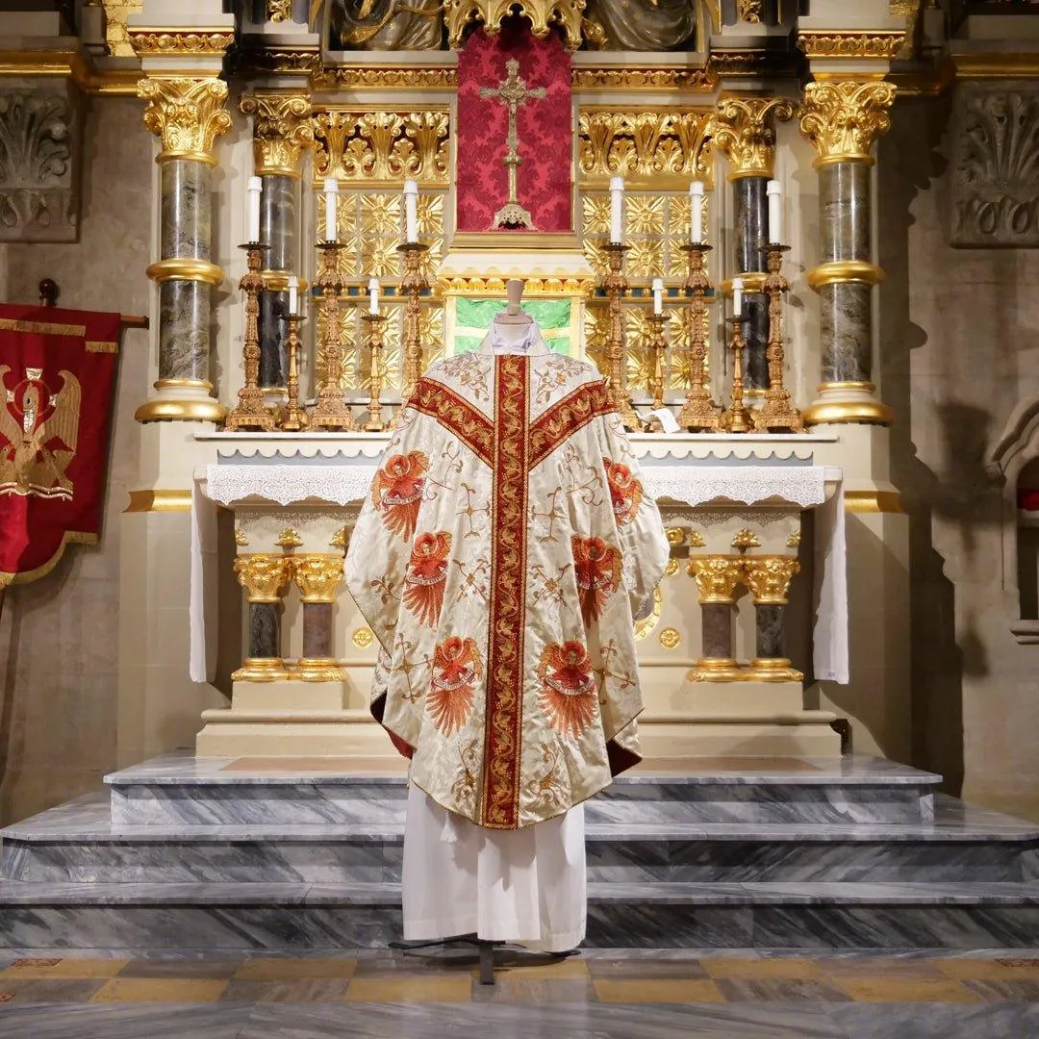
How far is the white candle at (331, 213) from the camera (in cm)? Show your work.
Edges: (331, 177), (331, 242)
True span ≈ 30.0 cm
Apparent span = 242 − 177 = 65 px
Focal length ≈ 1510 px
Distance = focal length × true span / apparent span = 1510 × 30.0 / 65 = 696.9 cm
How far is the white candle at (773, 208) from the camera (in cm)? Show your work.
Edges: (773, 179), (775, 245)
True span ≈ 31.1 cm
Apparent span = √((775 − 773)² + (245 − 179)²) = 66 px
Distance = focal length × true span / apparent span = 1510 × 31.1 / 66 = 711.5 cm
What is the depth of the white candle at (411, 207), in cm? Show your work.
Edges: (410, 179), (411, 244)
True span ≈ 30.0 cm
Apparent span = √((411 − 410)² + (244 − 179)²) = 65 px
Distance = focal length × true span / apparent span = 1510 × 30.0 / 65 = 696.9 cm
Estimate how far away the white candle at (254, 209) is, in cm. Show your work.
Edges: (254, 175), (254, 243)
True span ≈ 31.4 cm
Apparent span = 243 − 175 = 68 px
Distance = focal length × true span / apparent span = 1510 × 31.4 / 68 = 697.3 cm
